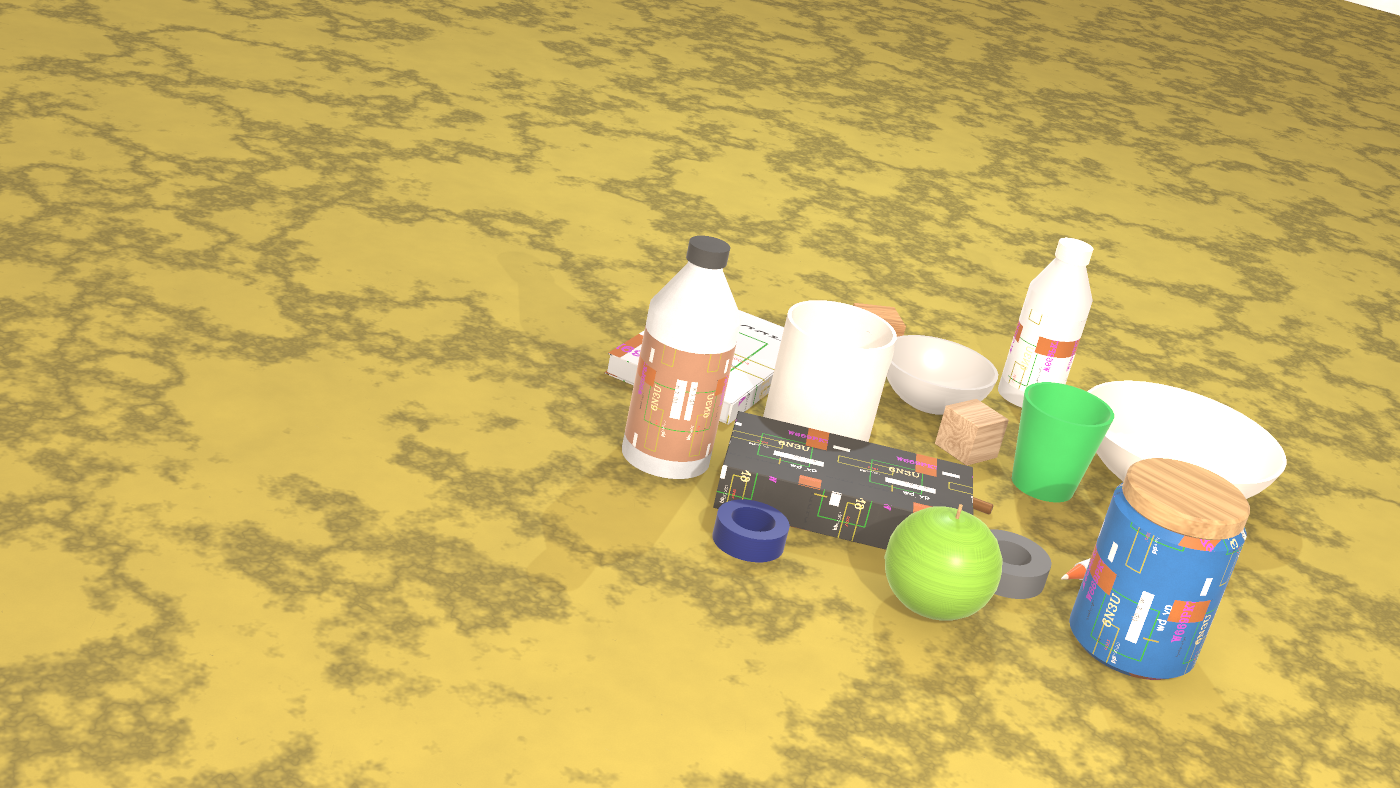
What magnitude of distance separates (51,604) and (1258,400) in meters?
1.110

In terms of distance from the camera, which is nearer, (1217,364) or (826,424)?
(826,424)

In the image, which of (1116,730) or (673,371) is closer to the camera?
(1116,730)

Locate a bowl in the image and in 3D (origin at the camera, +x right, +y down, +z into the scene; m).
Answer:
(940, 370), at (0.214, -0.021, 1.462)

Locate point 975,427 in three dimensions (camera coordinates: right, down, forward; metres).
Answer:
(0.222, 0.027, 1.327)

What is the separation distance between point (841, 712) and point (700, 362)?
11.50 inches

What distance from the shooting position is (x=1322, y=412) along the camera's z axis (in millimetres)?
1583

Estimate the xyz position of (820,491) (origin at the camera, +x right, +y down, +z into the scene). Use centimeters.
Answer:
(8.7, 7.0, 118.6)

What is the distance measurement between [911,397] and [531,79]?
85.0 centimetres

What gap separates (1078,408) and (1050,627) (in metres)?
0.246

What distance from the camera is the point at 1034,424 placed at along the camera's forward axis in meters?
1.289

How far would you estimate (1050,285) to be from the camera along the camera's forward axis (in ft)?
4.655

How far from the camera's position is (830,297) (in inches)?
63.08

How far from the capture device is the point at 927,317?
5.264 ft

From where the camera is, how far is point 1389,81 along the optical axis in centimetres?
302.4

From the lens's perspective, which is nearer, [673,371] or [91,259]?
[673,371]

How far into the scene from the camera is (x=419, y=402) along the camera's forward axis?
1261 millimetres

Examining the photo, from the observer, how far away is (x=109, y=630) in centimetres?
95.2
